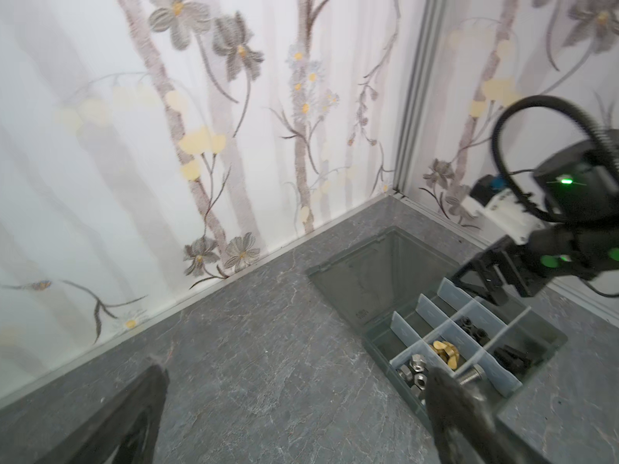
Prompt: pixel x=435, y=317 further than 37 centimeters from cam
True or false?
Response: true

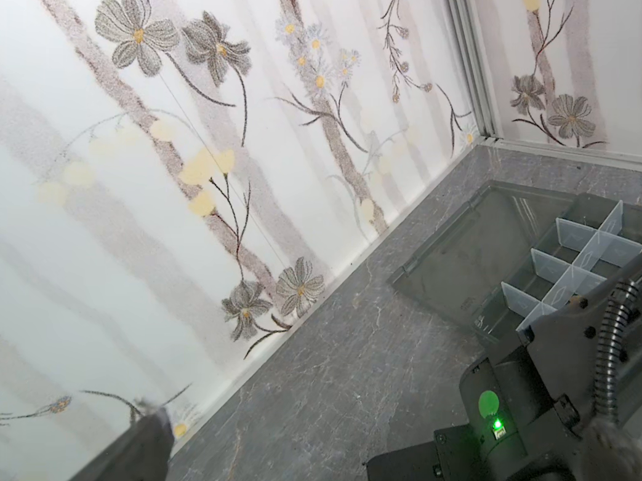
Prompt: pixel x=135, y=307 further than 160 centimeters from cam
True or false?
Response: false

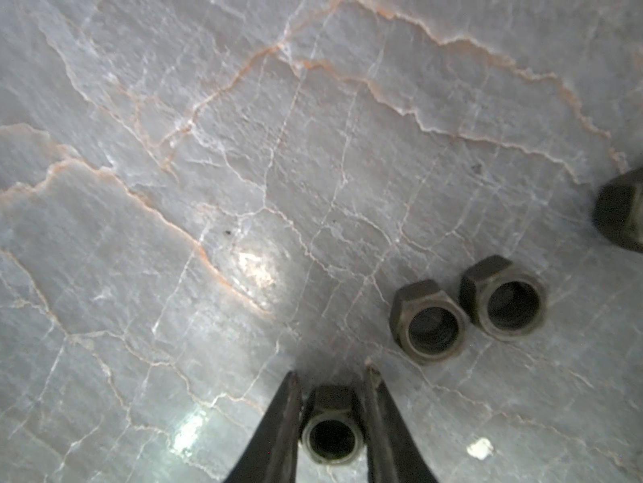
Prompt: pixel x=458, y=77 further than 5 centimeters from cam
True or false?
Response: true

